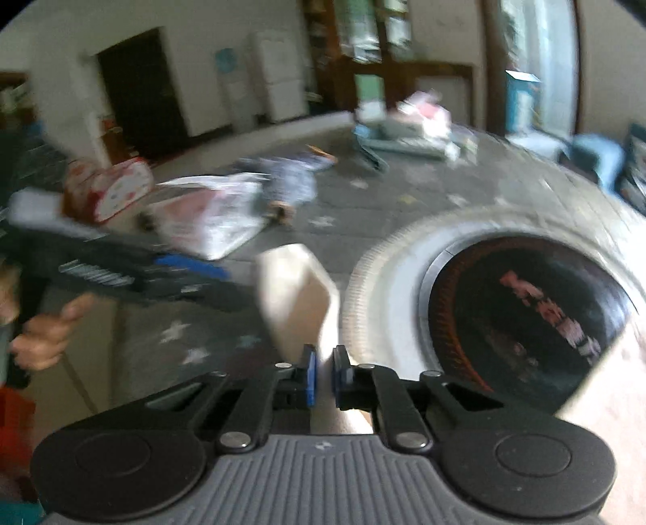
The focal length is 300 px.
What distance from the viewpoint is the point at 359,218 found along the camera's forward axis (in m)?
0.31

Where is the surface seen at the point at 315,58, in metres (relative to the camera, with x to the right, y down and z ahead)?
(-0.134, -3.193, 3.458)

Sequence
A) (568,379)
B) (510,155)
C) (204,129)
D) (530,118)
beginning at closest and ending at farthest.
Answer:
(568,379) → (510,155) → (530,118) → (204,129)

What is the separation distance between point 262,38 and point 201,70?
3.005ft

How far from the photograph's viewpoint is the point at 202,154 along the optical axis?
3117 mm

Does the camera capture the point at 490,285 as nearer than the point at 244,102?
Yes

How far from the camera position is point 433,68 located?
1769 millimetres

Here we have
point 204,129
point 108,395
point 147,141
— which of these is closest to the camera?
point 108,395

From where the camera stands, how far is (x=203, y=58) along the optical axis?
9.587ft

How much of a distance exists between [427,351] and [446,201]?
0.20 m

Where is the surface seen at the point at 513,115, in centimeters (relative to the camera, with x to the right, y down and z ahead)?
(188.9, -164.1, 220.4)

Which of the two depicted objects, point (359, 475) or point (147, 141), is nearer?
point (359, 475)

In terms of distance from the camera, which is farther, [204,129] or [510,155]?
[204,129]

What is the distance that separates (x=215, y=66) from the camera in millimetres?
3067

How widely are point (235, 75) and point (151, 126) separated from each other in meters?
1.33

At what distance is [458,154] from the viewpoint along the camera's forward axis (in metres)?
0.42

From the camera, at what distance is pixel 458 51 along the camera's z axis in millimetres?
1671

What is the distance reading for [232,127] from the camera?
3.68 meters

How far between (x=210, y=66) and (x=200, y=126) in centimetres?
88.9

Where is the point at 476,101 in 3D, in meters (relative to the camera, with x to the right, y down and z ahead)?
(1.201, -1.414, 1.833)

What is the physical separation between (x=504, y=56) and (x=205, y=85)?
354.5cm

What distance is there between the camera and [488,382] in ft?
0.52

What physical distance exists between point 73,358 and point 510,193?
0.53 meters
